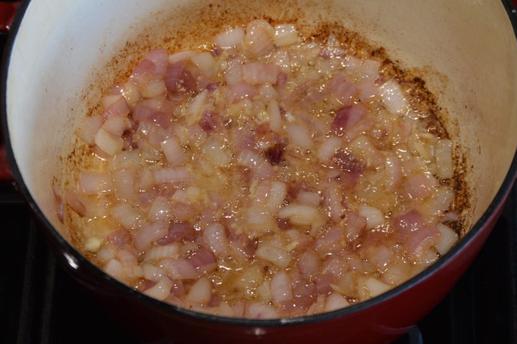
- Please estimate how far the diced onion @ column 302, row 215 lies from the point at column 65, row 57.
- 12.3 cm
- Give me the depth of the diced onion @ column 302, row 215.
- 40.6 cm
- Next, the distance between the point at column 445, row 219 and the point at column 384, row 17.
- 10.3 cm
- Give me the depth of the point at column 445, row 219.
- 41.5 cm
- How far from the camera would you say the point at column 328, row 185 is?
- 41.9 cm
